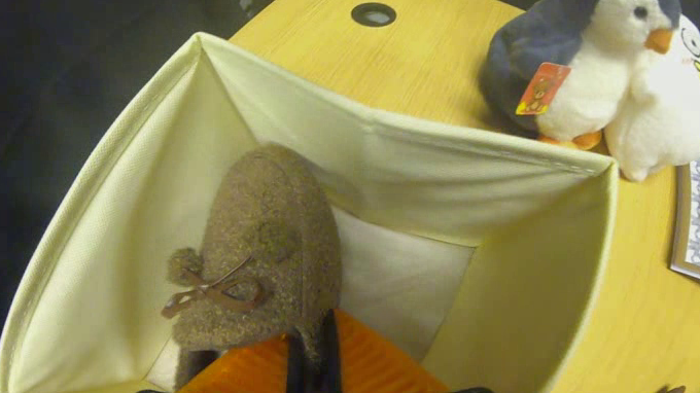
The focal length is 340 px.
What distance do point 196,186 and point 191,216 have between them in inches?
0.82

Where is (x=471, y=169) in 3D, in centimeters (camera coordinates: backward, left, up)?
(-14.5, -5.5, 1.3)

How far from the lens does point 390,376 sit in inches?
3.63

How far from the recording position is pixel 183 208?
0.17 m

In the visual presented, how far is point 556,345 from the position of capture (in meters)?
0.10

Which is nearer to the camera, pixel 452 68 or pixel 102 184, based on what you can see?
pixel 102 184

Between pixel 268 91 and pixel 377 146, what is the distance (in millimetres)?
62

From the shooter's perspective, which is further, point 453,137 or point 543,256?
point 543,256

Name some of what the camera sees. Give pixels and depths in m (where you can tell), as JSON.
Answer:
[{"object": "plush penguin", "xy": [592, 56]}, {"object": "wooden table", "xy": [396, 56], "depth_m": 0.366}, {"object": "cream fabric storage box", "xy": [130, 210], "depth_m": 0.135}, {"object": "brown felt shoe", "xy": [263, 251]}]

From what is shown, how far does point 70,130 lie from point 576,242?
810 millimetres

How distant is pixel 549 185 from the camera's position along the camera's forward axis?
0.14 m

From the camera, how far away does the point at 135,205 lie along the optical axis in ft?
0.45

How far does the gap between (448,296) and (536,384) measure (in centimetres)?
15.8

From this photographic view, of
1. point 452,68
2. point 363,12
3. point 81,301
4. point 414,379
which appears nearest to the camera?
point 414,379

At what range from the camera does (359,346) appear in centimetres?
11.2

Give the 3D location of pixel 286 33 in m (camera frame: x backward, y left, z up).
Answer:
(-0.401, 0.081, 0.252)

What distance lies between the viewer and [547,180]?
0.438 ft

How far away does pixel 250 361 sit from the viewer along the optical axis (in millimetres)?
97
